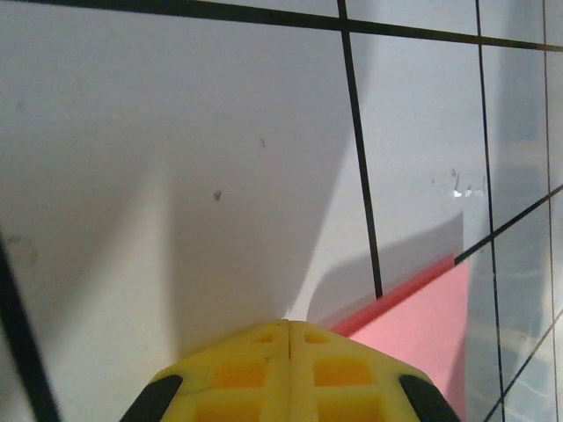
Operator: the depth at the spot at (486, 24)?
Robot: 0.172m.
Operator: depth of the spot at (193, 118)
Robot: 0.080m.
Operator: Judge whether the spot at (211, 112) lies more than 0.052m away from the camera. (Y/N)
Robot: Y.
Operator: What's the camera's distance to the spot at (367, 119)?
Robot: 0.118m.
